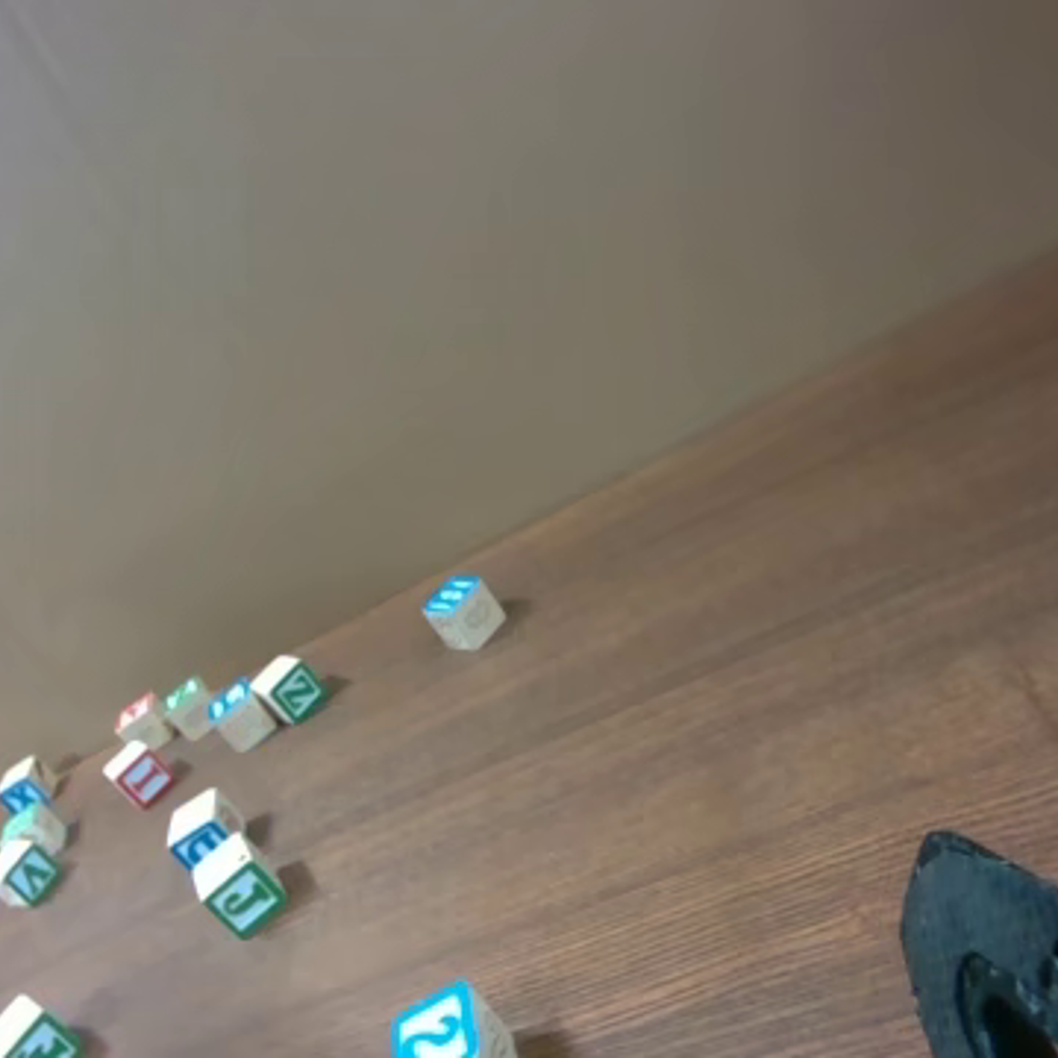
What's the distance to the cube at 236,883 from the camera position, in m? The camera is 0.439 m from the cube at 236,883.
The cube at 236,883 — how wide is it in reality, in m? That'd be about 0.041 m.
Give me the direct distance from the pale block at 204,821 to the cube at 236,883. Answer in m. 0.063 m
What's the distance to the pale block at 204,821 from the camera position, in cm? The depth is 49.4 cm.
